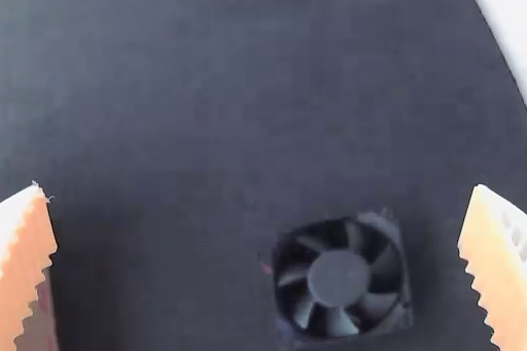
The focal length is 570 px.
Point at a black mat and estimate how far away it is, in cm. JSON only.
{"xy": [223, 11], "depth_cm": 53.3}
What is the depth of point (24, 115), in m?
0.517
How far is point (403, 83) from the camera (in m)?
0.466
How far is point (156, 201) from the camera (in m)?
0.455
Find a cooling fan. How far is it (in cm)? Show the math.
Position in the image: (339, 277)
Edges: (274, 289), (406, 268)
Size in the image = √((406 - 274)² + (289 - 268)²) = 134 px
Actual size ≈ 9.3 cm
Distance from the camera = focal length · actual size / size in the image = 570 · 9.3 / 134 = 39.6 cm
